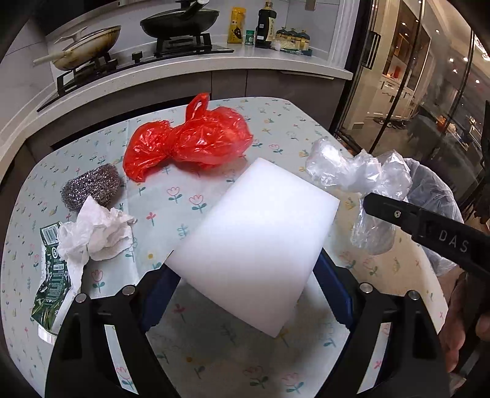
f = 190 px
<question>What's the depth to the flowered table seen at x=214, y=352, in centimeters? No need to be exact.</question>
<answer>11 cm</answer>
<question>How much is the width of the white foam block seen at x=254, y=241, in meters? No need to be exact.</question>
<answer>0.07 m</answer>
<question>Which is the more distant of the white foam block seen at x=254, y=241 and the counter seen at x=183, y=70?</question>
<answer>The counter</answer>
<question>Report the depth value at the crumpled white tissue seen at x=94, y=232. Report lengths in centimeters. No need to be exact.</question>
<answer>12 cm</answer>
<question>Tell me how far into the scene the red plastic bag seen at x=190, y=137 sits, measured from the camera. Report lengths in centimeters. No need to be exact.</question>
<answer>18 cm</answer>
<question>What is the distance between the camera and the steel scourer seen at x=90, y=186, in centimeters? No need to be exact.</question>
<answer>14 cm</answer>
